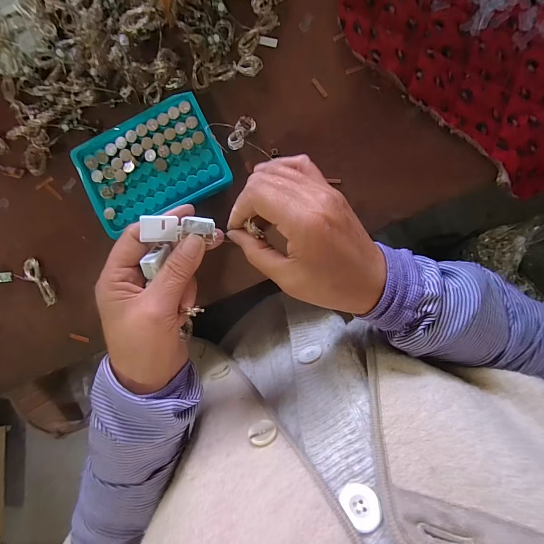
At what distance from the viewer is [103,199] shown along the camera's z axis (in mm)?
296

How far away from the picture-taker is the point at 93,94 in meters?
0.311

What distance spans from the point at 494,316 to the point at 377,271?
0.108m

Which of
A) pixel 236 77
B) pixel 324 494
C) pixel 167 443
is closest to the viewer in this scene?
pixel 324 494

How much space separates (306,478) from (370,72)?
1.185ft

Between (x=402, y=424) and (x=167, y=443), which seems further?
(x=167, y=443)

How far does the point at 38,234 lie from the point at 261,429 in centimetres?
30.9

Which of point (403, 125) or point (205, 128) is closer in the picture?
point (205, 128)

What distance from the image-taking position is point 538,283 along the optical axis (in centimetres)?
98.8

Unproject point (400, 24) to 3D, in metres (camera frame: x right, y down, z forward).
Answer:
(0.123, -0.240, 0.315)

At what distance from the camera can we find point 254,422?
9.95 inches

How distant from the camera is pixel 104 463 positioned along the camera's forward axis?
0.235 metres

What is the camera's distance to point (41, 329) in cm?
33.1

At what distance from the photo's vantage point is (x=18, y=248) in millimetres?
330

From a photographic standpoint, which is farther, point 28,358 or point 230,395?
point 28,358

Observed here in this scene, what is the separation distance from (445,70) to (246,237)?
0.265 metres

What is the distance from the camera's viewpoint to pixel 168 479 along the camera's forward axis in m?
0.252

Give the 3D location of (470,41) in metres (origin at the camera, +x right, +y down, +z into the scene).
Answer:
(0.191, -0.224, 0.319)

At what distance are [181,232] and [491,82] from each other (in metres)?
0.332

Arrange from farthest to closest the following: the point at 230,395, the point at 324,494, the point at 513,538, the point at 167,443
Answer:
the point at 230,395 > the point at 167,443 > the point at 324,494 > the point at 513,538

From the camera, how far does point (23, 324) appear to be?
329 mm

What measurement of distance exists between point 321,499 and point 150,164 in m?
0.301

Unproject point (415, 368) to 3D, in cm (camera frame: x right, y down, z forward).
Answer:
(11.0, 7.5, 24.9)
